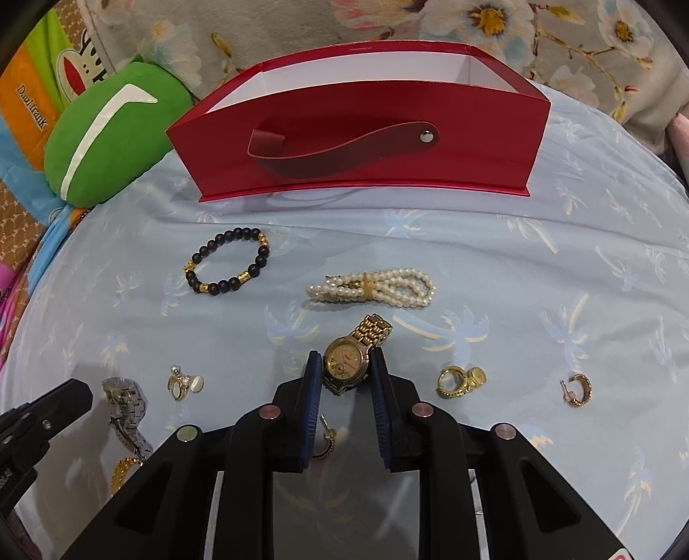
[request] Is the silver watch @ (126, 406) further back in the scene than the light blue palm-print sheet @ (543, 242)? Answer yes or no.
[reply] no
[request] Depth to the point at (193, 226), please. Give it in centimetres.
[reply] 22.3 centimetres or so.
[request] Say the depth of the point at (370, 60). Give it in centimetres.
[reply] About 30.3 centimetres.
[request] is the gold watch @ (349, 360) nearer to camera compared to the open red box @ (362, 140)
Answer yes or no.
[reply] yes
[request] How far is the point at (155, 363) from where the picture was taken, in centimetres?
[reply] Close to 14.2 centimetres.
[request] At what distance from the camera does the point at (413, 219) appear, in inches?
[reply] Somewhere near 7.2 inches.
